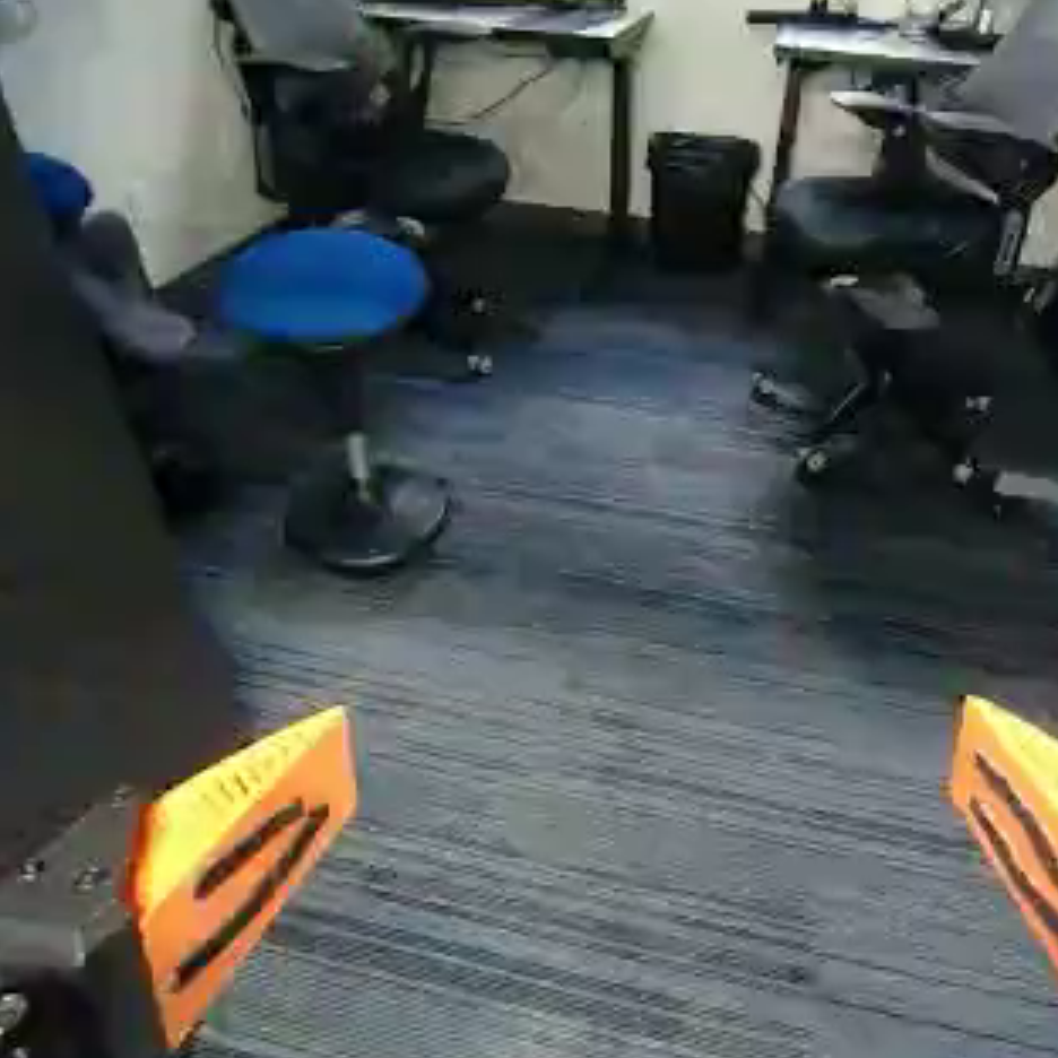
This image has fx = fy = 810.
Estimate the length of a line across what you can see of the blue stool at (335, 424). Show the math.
Actual size ≈ 59.8 cm
Edges: (317, 230), (349, 571)
Size in the image = √((349 - 317)² + (571 - 230)²) = 342 px
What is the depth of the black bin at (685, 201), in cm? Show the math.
Actual size ≈ 30.6 cm
Edges: (652, 201), (744, 201)
Size in the image = 744 - 652 = 92 px
Depth = focal length × actual size / size in the image = 810 × 30.6 / 92 = 269.4 cm
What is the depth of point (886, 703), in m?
1.376
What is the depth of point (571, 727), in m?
1.310
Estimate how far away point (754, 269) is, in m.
2.836
